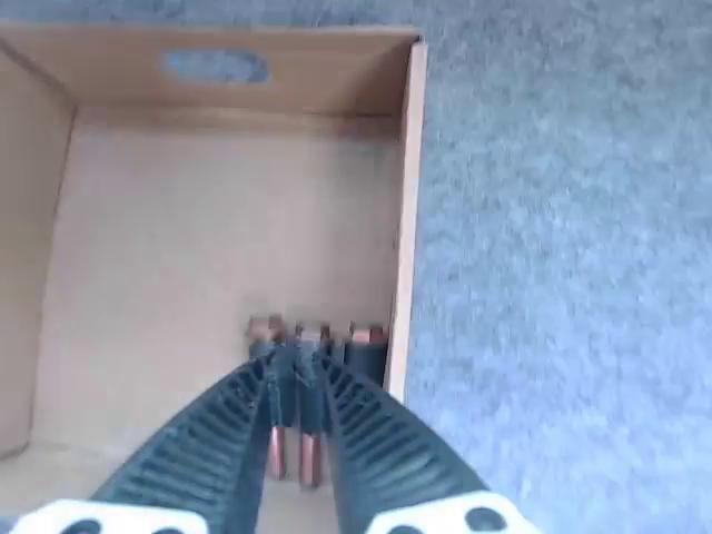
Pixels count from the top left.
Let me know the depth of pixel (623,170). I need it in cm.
22.7 cm
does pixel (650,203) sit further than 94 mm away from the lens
yep
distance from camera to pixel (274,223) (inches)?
9.9 in
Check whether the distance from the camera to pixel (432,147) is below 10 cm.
nope
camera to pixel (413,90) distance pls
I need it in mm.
171 mm
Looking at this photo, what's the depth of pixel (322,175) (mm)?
248 mm
